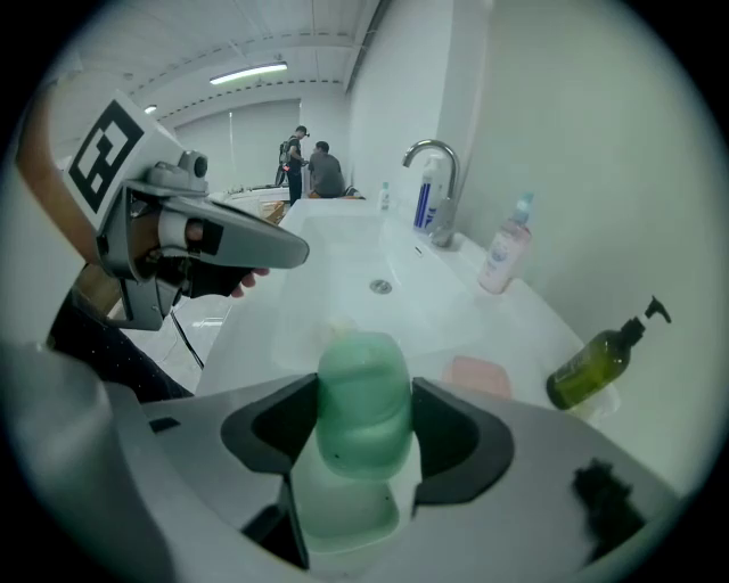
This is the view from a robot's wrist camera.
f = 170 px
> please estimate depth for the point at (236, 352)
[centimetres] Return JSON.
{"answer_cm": 16.0}
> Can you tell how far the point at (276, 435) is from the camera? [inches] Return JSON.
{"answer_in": 2.4}
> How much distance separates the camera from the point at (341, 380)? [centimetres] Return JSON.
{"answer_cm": 9.9}
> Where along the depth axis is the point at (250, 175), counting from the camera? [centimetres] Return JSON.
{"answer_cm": 314.2}
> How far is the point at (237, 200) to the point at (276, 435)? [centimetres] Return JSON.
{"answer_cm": 208.6}
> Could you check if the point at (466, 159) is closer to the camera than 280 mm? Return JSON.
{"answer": false}
